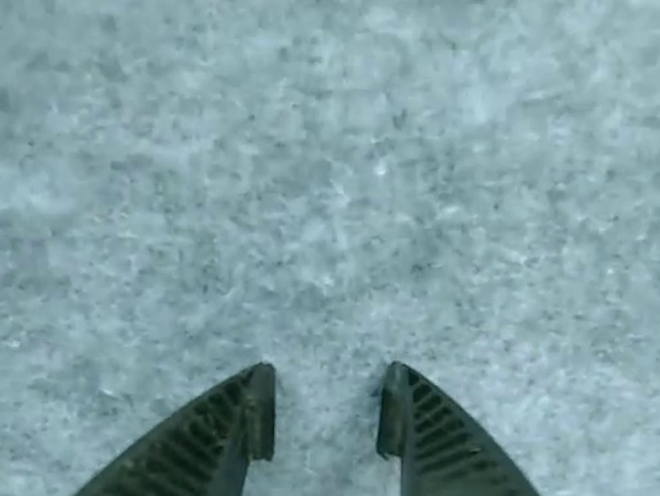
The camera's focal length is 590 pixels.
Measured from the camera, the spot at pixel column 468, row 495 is 3.4 inches away.
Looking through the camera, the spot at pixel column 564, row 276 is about 4.9 inches away.
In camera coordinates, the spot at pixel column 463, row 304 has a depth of 4.9 inches.
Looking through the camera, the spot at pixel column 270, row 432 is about 4.5 inches away.
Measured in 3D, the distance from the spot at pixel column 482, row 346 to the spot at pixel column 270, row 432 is 1.9 inches.
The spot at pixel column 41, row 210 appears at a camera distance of 4.4 inches.
